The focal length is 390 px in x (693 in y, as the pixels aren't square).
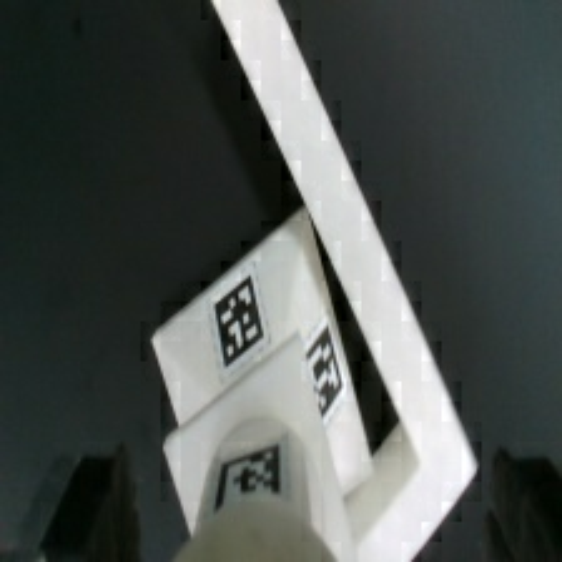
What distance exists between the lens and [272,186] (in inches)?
7.72

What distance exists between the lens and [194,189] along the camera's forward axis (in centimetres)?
19.6

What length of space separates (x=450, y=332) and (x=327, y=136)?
0.308 ft

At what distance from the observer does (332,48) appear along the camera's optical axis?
0.622 feet

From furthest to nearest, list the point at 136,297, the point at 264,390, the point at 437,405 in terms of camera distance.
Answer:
the point at 136,297, the point at 437,405, the point at 264,390

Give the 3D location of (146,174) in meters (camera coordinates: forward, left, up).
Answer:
(0.194, 0.068, 0.028)

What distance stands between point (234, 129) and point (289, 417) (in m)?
0.090

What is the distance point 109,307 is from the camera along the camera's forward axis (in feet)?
0.660

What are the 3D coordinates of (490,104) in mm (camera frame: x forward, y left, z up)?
(194, -100, 47)

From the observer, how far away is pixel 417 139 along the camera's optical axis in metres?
0.195

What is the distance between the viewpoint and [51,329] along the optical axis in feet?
0.662

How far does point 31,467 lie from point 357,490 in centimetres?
17.0

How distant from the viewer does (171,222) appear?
197 mm

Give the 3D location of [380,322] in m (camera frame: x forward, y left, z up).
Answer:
(0.174, -0.042, -0.011)

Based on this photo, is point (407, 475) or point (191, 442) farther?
point (407, 475)

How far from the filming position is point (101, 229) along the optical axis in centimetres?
19.7

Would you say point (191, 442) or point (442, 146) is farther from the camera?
point (442, 146)

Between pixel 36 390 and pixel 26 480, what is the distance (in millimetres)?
30

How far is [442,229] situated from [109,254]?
0.167 metres

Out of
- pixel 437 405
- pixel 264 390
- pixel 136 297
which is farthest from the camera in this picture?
pixel 136 297

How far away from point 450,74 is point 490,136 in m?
0.027

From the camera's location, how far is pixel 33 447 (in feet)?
0.684

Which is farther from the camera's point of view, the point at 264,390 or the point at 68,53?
the point at 68,53
